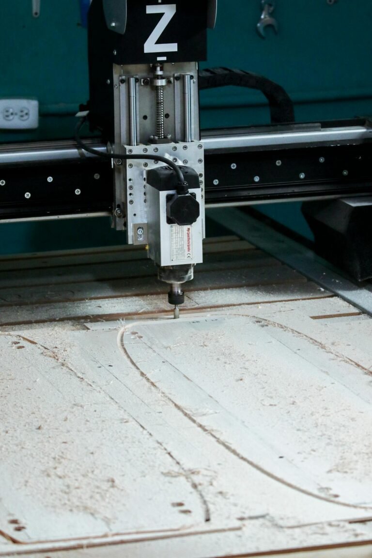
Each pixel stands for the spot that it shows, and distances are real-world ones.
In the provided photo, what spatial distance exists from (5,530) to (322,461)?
66 cm

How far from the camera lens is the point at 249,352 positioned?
3.76 meters

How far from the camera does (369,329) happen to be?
4.03m

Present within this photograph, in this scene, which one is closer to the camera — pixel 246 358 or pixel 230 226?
pixel 246 358

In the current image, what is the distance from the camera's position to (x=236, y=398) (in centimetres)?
333

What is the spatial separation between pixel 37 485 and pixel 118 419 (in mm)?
472

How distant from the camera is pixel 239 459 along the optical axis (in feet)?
9.42

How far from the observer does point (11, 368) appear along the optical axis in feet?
11.9

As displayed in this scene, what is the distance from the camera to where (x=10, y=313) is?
14.0 ft

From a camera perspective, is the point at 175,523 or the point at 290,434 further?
the point at 290,434

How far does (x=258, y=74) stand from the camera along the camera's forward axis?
4896mm

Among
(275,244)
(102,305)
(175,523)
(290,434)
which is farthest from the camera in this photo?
(275,244)

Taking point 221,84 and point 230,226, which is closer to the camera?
point 221,84

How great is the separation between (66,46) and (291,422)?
2975 mm

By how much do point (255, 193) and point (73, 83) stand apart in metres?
1.57

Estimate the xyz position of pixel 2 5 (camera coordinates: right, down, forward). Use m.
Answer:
(-0.65, -0.98, 5.63)

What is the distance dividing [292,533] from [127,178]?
161 centimetres

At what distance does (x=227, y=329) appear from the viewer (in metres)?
4.01

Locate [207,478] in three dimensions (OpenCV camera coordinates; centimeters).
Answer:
(4, 35, 275)

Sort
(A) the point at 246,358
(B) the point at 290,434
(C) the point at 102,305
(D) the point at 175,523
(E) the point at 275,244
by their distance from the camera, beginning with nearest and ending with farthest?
(D) the point at 175,523 → (B) the point at 290,434 → (A) the point at 246,358 → (C) the point at 102,305 → (E) the point at 275,244

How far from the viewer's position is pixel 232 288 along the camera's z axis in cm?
459

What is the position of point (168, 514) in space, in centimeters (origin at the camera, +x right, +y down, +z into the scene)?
(-3, 38, 254)

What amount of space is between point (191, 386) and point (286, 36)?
2975 mm
